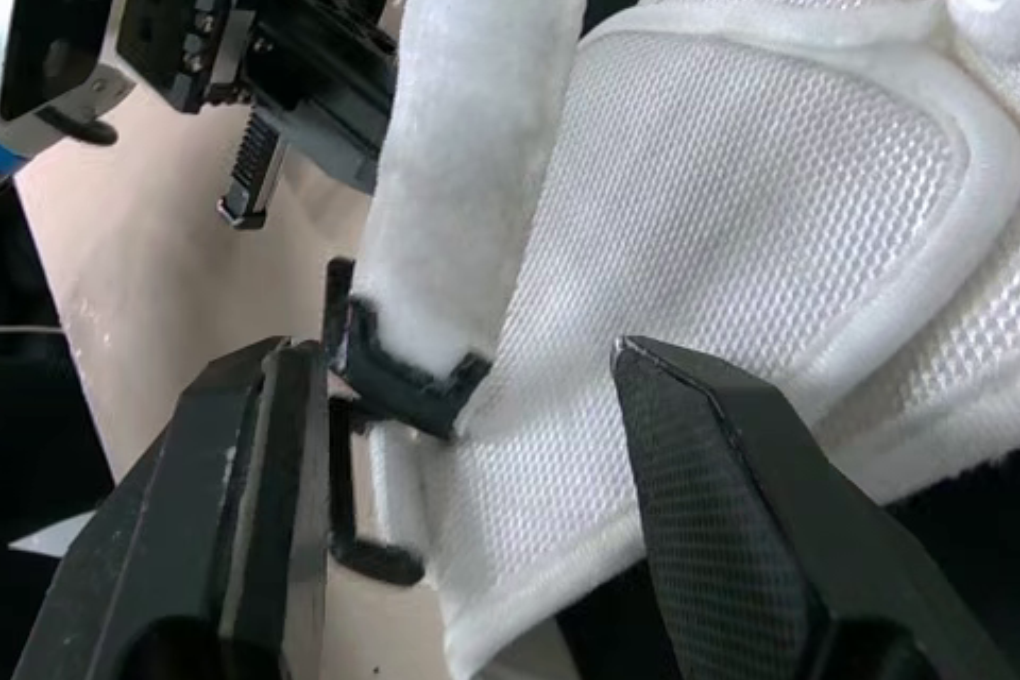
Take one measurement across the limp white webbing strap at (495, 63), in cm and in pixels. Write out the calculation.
Real size: about 2.2 cm
Edges: (399, 49), (567, 75)
Apparent size = sqrt((567 - 399)^2 + (75 - 49)^2) = 170 px
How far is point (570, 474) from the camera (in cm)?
11.8
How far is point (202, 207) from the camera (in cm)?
33.1
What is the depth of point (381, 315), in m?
0.12
